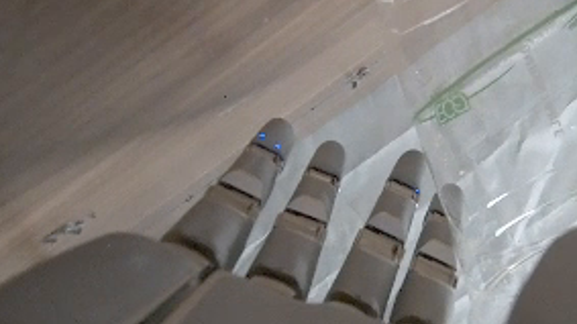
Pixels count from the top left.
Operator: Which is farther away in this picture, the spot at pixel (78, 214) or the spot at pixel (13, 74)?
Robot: The spot at pixel (78, 214) is more distant.
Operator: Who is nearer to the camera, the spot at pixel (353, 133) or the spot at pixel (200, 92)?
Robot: Going with the spot at pixel (200, 92).
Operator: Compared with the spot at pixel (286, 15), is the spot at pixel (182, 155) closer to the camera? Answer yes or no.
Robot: No
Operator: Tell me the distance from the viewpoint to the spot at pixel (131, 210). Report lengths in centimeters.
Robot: 30.1 cm, roughly.
